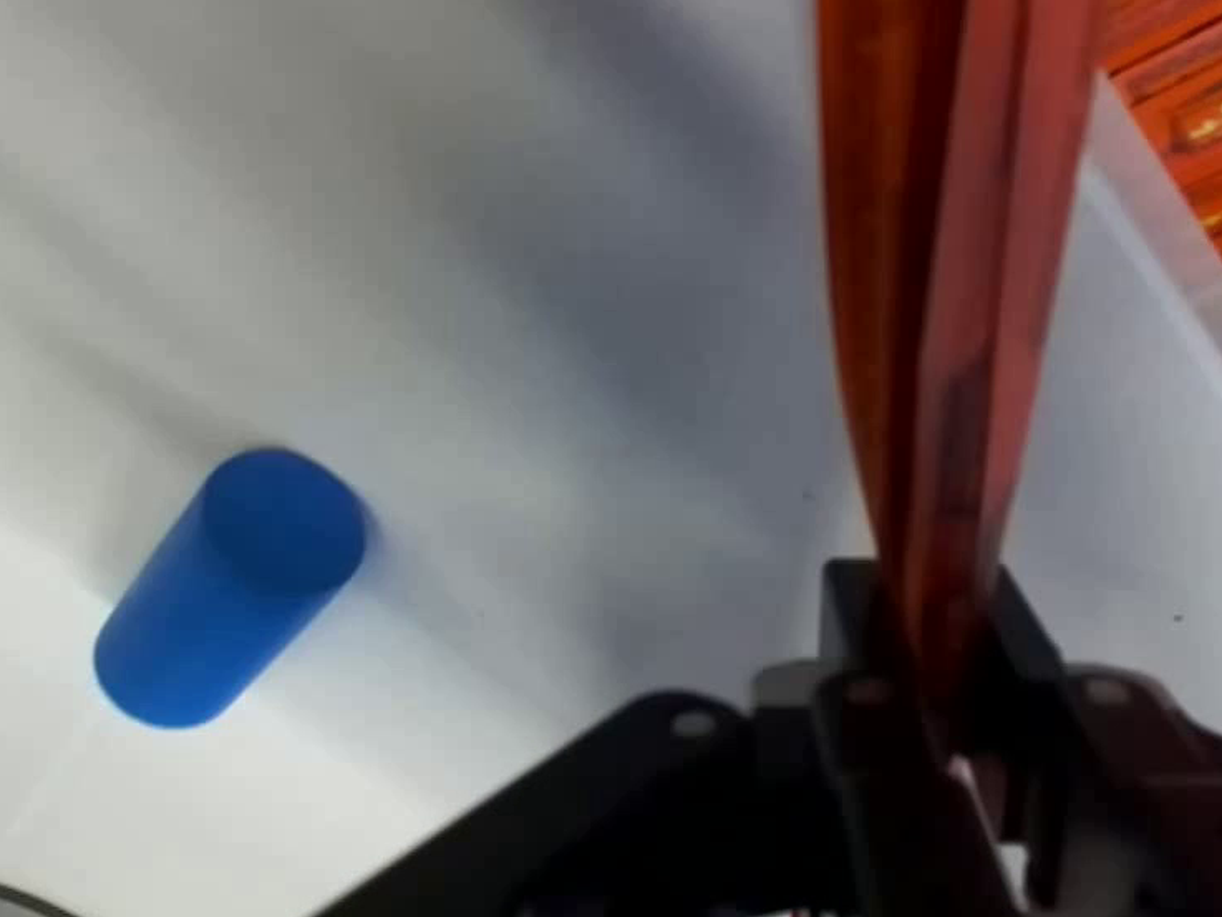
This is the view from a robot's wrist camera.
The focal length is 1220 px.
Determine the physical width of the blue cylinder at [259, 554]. 27 mm
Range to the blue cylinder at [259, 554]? 203 mm
